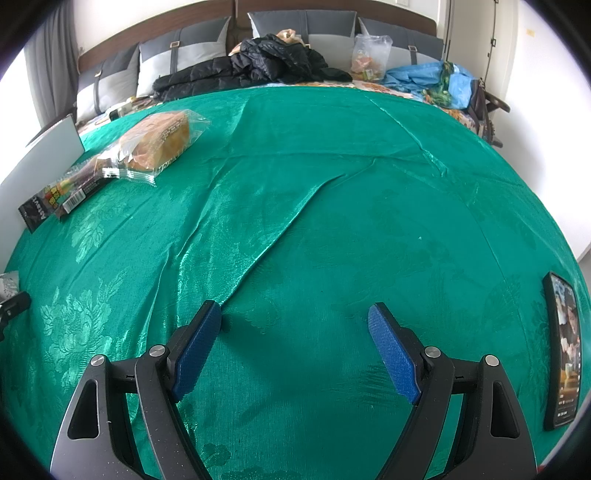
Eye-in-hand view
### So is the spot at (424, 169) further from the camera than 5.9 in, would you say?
Yes.

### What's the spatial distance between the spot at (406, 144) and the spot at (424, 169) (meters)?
About 0.058 m, straight-line.

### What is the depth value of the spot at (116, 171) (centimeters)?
Estimated at 18.1 cm.

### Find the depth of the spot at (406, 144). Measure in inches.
Roughly 9.8 in from the viewpoint.

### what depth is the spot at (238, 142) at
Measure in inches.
The spot at (238, 142) sits about 9.4 in away.

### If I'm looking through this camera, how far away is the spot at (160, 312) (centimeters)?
About 11.5 cm from the camera.

